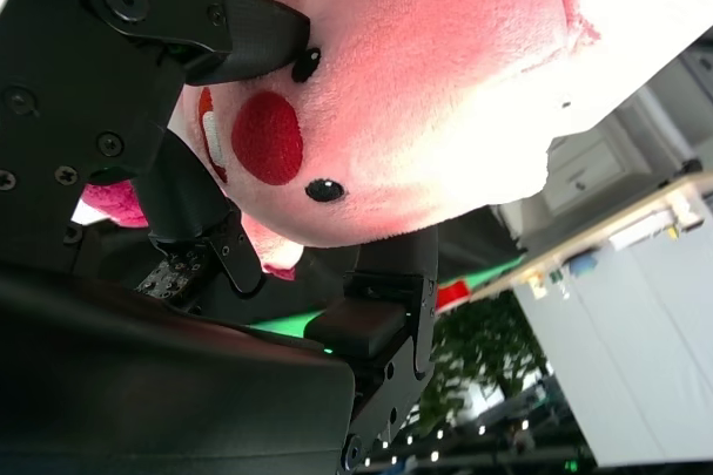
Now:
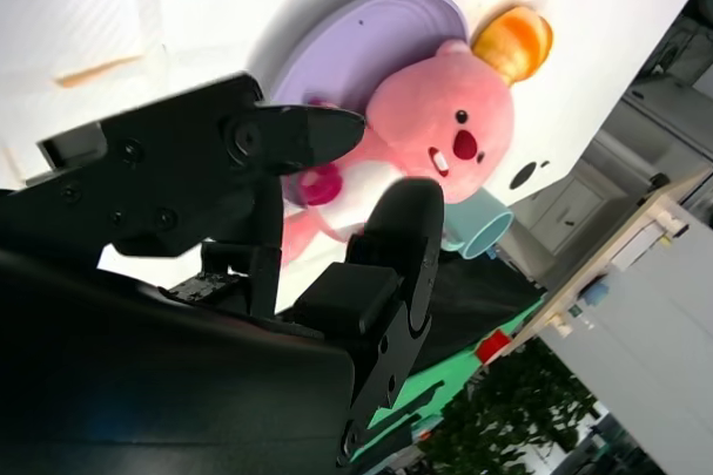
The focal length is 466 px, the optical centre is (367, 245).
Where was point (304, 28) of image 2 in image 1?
out of view
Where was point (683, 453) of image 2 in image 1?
[610, 432]
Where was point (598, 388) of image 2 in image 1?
[553, 354]
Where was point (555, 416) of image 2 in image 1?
[506, 365]
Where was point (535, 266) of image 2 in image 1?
[527, 222]
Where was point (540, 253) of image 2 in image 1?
[539, 210]
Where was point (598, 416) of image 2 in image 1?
[546, 374]
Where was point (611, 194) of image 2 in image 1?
[635, 167]
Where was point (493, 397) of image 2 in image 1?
[455, 331]
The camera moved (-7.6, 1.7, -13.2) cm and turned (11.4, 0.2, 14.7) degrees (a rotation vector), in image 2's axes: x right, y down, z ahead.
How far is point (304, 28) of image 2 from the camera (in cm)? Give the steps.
Same point in image 1: out of view, so can't triangulate
Estimated depth ≈ 30.5 cm
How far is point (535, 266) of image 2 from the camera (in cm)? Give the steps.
Same point in image 1: (527, 222)
Lens distortion: small
With the camera's turn undone = (527, 222) rotated by (-11.4, -0.2, -14.7) degrees = (526, 274)
Parallax in x = 526 - 535 = -9 px, too small to triangulate
Estimated depth ≈ 214.0 cm
